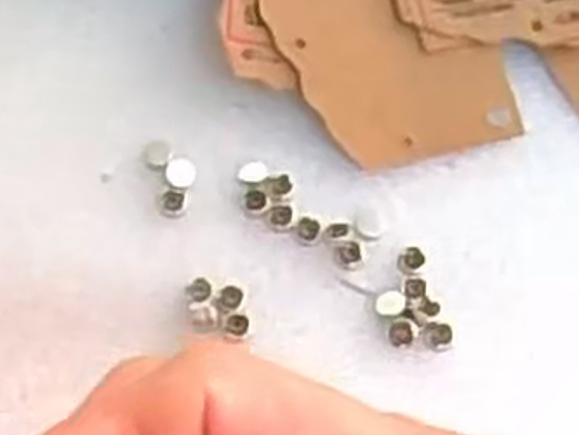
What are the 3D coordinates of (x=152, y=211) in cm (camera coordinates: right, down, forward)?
(-3.1, -0.1, 29.5)

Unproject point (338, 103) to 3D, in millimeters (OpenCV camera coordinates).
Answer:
(12, -27, 304)

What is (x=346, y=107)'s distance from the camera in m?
0.303

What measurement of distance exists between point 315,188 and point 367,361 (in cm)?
4.4

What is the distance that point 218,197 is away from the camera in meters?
0.296

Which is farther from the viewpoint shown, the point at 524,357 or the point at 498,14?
the point at 498,14

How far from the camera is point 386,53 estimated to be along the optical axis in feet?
1.011

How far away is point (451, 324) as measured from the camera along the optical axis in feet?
0.925

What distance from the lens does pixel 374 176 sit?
0.981 feet

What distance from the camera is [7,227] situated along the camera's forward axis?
0.295 metres

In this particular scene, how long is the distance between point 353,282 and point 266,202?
0.027m

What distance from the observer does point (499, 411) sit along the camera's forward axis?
274 mm

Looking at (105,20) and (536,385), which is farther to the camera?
(105,20)

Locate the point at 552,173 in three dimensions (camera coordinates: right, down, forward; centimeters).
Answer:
(6.3, -1.1, 30.4)

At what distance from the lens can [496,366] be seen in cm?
28.1

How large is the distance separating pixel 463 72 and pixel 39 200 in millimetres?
105

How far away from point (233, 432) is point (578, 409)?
13.4cm

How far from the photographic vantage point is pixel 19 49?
1.051 feet

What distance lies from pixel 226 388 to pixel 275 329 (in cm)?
11.6

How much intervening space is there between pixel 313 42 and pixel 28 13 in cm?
7.4

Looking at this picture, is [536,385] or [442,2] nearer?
[536,385]
